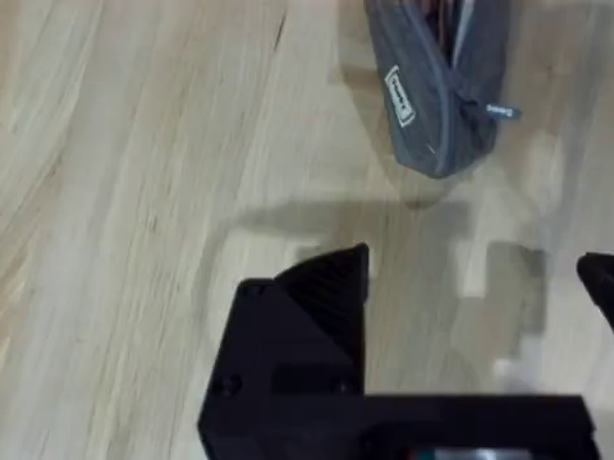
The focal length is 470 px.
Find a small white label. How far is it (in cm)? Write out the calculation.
Position in the image: (406, 114)
Opposite edges: (390, 71), (409, 123)
Apparent span = √((409 - 390)² + (123 - 71)²) = 55 px
True span ≈ 3.8 cm
Distance from the camera = focal length · true span / apparent span = 470 · 3.8 / 55 = 32.5 cm
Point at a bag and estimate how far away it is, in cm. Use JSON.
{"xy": [438, 37], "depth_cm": 28.0}
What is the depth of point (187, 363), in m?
0.347
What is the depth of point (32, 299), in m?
0.350
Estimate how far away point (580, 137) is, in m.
0.365
